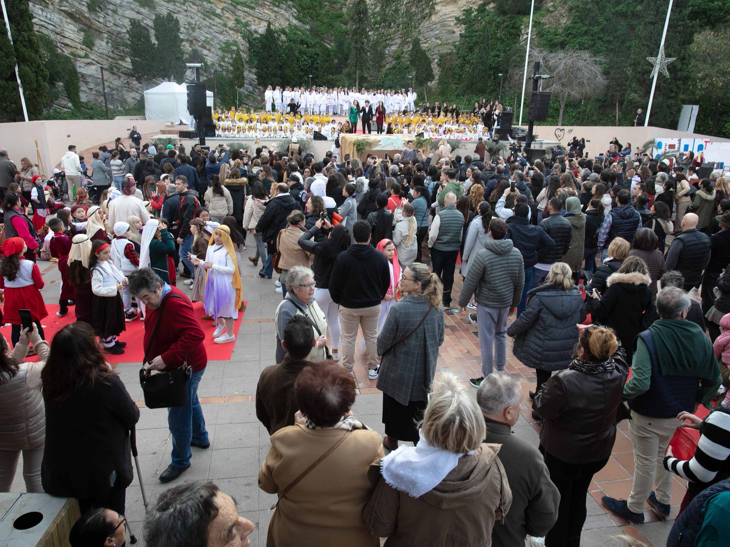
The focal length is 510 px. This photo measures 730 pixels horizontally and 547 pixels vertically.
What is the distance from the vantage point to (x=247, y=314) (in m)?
7.59

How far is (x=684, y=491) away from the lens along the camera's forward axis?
13.6ft

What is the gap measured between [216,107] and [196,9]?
41.9ft

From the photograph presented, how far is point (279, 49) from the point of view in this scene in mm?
38543

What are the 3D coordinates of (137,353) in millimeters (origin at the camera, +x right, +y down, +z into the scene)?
(-2841, 999, 6361)

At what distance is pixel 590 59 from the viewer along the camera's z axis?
3172 cm

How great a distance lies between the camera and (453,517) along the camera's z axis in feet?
6.99

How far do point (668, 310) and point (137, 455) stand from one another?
3.83m

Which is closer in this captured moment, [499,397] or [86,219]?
[499,397]

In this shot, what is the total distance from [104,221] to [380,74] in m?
38.7

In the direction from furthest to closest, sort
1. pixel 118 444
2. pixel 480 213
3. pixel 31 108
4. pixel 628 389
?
1. pixel 31 108
2. pixel 480 213
3. pixel 628 389
4. pixel 118 444

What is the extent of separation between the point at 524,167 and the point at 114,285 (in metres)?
10.1

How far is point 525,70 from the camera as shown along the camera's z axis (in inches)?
1067

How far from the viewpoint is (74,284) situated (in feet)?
19.4

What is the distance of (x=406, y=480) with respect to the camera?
207 cm

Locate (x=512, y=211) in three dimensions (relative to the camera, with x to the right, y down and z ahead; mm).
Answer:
(2186, -927, 7603)

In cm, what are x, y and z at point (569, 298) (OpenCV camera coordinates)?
(177, 21, 444)

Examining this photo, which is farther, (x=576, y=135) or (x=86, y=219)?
(x=576, y=135)

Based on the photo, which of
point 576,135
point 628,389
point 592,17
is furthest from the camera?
point 592,17

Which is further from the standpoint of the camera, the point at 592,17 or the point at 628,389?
the point at 592,17

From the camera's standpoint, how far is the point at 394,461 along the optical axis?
2105 millimetres

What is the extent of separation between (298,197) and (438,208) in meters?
2.47

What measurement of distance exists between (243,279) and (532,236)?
4.93 m
